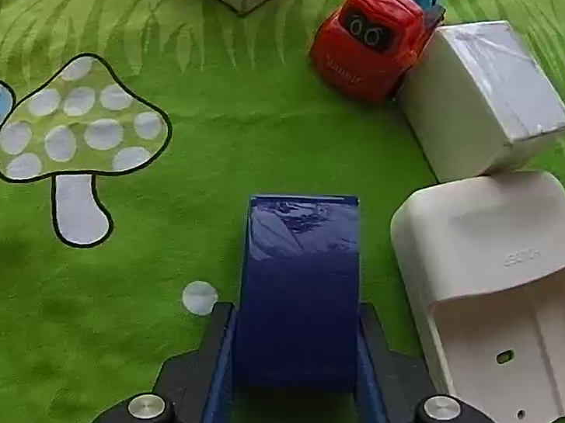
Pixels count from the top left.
1. Suppose someone pokes the white cube at x=482, y=107 so it slides left in the picture; does it go toward the centre or away from the centre of the frame? Return JSON.
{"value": "toward the centre"}
2. Listing the white cube at x=482, y=107 and the dark blue block at x=296, y=324 by position from left to right, someone accidentally reversed the order. Which ended up last, the dark blue block at x=296, y=324 or the white cube at x=482, y=107? Return JSON.
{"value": "the dark blue block"}
